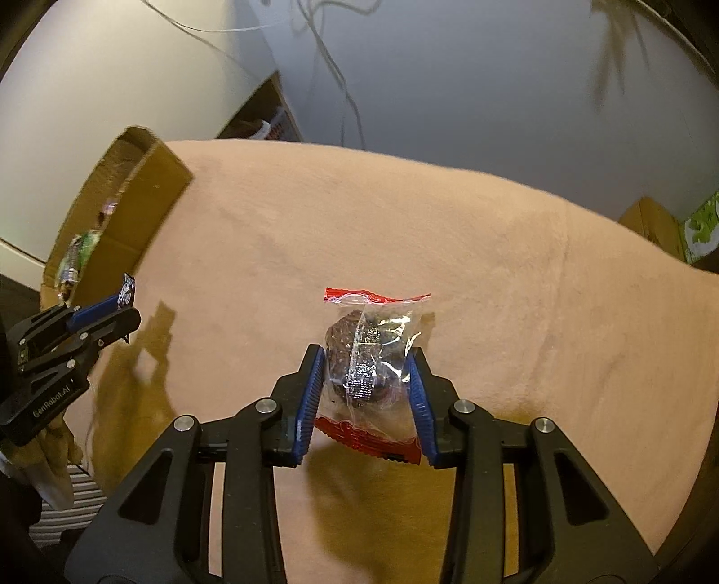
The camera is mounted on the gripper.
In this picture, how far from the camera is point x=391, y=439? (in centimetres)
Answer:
10.2
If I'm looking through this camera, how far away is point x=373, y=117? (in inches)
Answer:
23.5
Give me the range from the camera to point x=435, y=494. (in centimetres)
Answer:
12.1
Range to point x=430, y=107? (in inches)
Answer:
19.7
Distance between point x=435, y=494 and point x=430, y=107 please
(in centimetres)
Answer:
64.1
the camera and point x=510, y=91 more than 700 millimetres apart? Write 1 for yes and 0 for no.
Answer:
0
